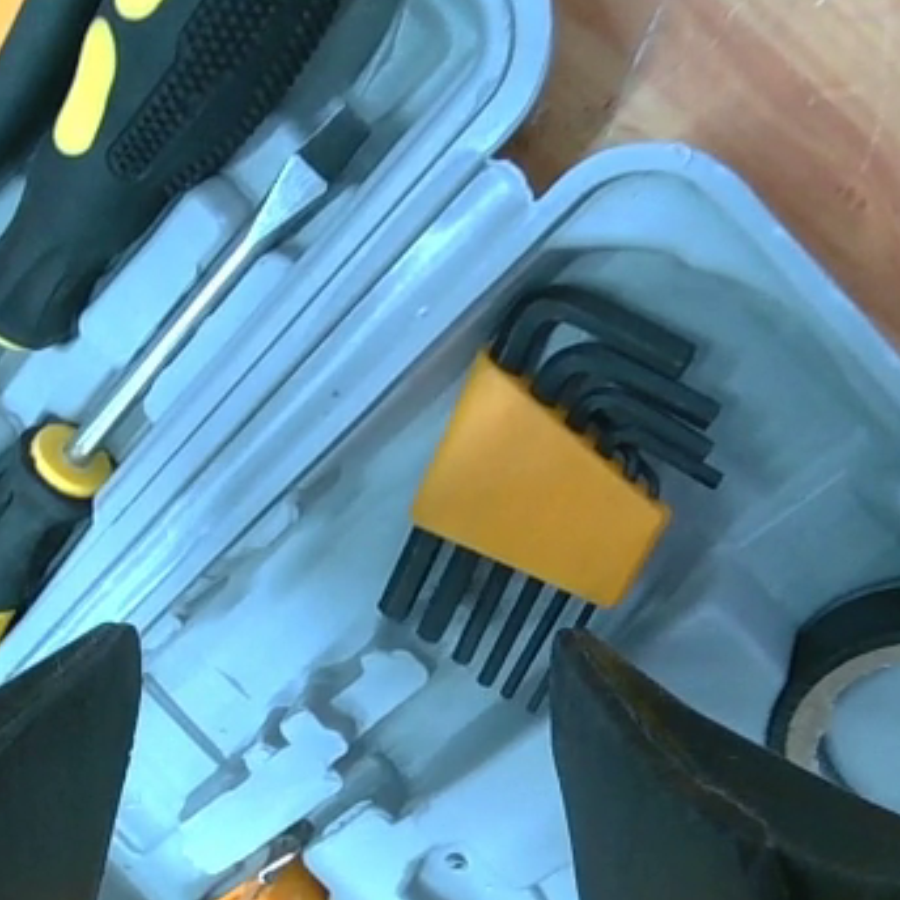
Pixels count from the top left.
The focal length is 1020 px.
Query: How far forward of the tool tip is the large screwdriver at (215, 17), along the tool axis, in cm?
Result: Approx. 4.6 cm
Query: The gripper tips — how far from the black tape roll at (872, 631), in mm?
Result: Approx. 73 mm
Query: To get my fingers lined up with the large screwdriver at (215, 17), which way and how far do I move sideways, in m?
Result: Left by 0.014 m
